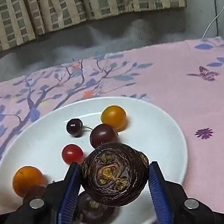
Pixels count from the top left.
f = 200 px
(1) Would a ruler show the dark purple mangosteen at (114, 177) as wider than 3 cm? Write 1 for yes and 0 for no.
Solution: 1
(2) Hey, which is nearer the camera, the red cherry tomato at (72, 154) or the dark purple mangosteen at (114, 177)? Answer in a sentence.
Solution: Looking at the red cherry tomato at (72, 154) and the dark purple mangosteen at (114, 177), the camera sits closer to the dark purple mangosteen.
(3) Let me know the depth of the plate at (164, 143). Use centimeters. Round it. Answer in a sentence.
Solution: The camera sees the plate at (164, 143) at a depth of 25 cm.
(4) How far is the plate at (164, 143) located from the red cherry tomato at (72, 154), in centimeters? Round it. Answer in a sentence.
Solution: The vector from the plate at (164, 143) to the red cherry tomato at (72, 154) has a length of 12 cm.
